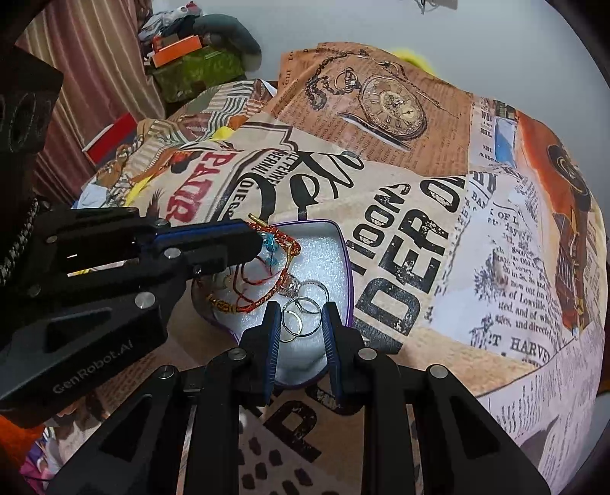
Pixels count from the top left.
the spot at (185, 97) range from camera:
111.1 centimetres
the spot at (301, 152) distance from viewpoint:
25.2 centimetres
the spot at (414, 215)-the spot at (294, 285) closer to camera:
the spot at (294, 285)
